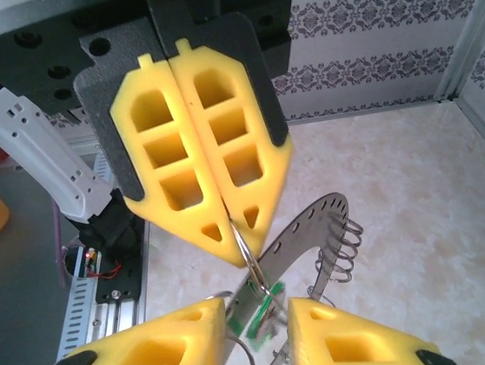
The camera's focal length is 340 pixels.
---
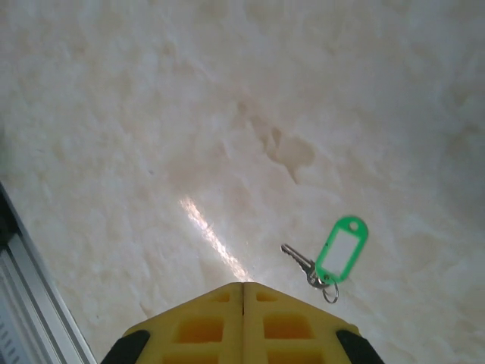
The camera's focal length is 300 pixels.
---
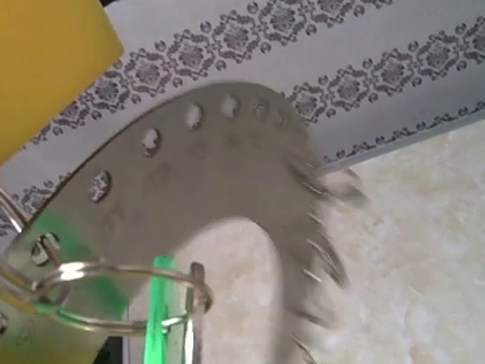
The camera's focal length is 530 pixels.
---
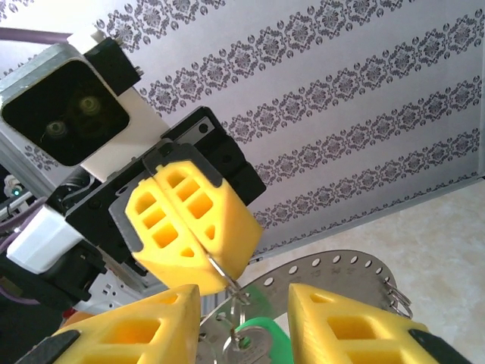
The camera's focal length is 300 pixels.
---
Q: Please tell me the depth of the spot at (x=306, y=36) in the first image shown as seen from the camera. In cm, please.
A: 69.1 centimeters
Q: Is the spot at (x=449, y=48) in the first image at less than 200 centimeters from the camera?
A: Yep
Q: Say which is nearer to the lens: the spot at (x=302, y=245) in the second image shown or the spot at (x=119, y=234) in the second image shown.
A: The spot at (x=302, y=245) in the second image shown
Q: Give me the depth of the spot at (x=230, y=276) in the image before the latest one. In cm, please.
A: 66.6 centimeters
